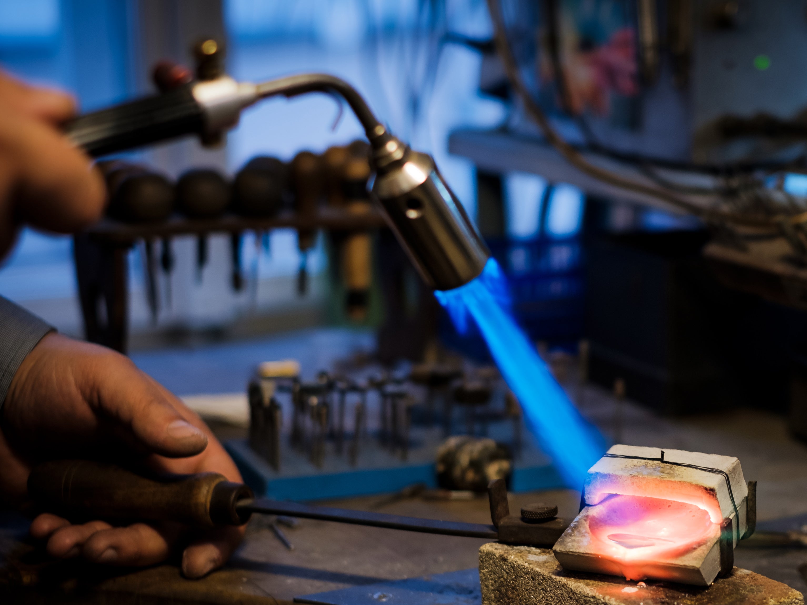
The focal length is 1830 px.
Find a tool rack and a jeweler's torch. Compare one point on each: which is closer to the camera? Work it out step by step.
Tool rack: pixel (122, 237), depth: about 150.9 cm
Jeweler's torch: pixel (388, 157), depth: about 95.5 cm
Comparison: 95.5 < 150.9
Answer: jeweler's torch
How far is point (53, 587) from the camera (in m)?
1.077
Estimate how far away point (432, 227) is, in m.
0.968
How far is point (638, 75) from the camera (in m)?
1.757
